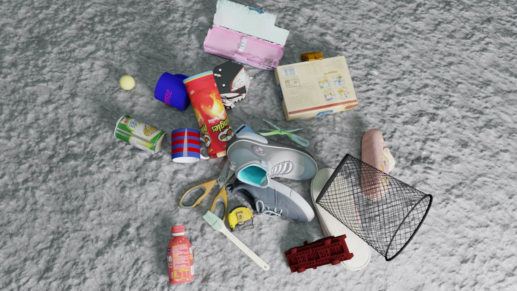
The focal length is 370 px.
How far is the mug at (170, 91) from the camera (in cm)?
102.6
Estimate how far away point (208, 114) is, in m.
0.924
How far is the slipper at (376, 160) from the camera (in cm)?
101.1
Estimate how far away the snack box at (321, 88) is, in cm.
106.5
